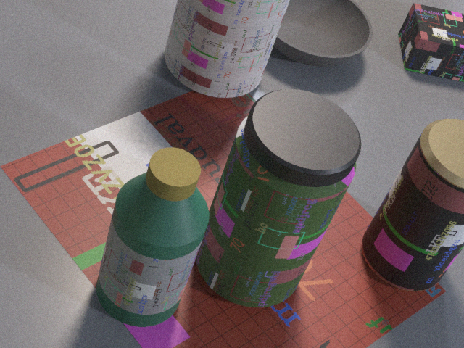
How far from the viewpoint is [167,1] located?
82.7cm

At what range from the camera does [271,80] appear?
78.8cm

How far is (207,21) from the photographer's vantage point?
69.6 centimetres

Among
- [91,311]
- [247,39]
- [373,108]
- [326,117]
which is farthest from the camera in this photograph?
[373,108]

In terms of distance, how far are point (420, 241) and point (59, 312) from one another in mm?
248

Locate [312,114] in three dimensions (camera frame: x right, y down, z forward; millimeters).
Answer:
(49, -36, 551)

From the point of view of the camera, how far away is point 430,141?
0.595m

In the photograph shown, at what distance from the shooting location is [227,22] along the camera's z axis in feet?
2.266

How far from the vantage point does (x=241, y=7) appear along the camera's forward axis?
2.229ft

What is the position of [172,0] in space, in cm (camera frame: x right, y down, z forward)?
(-5.4, -16.0, 82.9)

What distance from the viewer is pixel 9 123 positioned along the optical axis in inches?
26.81

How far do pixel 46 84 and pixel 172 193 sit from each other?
248mm

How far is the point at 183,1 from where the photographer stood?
0.708m

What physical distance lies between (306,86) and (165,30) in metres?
0.134

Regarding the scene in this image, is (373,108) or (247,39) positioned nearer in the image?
(247,39)

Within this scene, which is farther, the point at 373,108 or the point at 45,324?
the point at 373,108

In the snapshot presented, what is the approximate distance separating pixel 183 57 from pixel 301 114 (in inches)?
8.24
